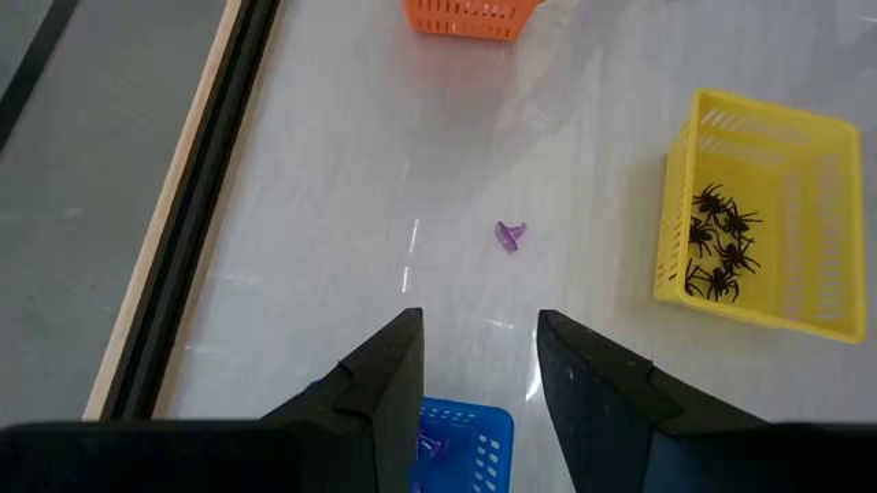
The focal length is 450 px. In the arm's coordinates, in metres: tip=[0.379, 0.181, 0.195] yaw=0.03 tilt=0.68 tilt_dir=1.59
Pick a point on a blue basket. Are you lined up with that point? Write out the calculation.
Blue basket: at (470, 470)
Where the gripper would land, going straight down: (457, 374)
Gap right in the picture ~ 0.007 m
Gap up in the picture ~ -0.057 m
Picture right, in the arm's axes = (cos(yaw), sin(yaw)) = (cos(0.03), sin(0.03)) = (1.000, 0.030)
Picture up, in the arm's axes = (-sin(yaw), cos(yaw)) = (-0.030, 1.000)
Move = gap right * picture right + gap up * picture up = 0.007 * (1.000, 0.030) + (-0.057) * (-0.030, 1.000) = (0.009, -0.057) m
Goal = tip + move = (0.379, 0.181) + (0.009, -0.057) = (0.388, 0.124) m
Length of the move = sqrt(0.009**2 + (-0.057)**2) = 0.058 m
Lined up (within 0.02 m)? 0.058 >= 0.02, so no
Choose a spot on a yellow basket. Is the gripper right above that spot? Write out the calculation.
Yellow basket: at (781, 155)
Where the gripper would land, going straight down: (457, 374)
Gap right in the picture ~ 0.242 m
Gap up in the picture ~ 0.154 m
Picture right, in the arm's axes = (cos(yaw), sin(yaw)) = (cos(0.03), sin(0.03)) = (1.000, 0.030)
Picture up, in the arm's axes = (-sin(yaw), cos(yaw)) = (-0.030, 1.000)
Move = gap right * picture right + gap up * picture up = 0.242 * (1.000, 0.030) + 0.154 * (-0.030, 1.000) = (0.237, 0.161) m
Goal = tip + move = (0.379, 0.181) + (0.237, 0.161) = (0.616, 0.342) m
Length of the move = sqrt(0.237**2 + 0.161**2) = 0.287 m
Lined up (within 0.02 m)? 0.287 >= 0.02, so no
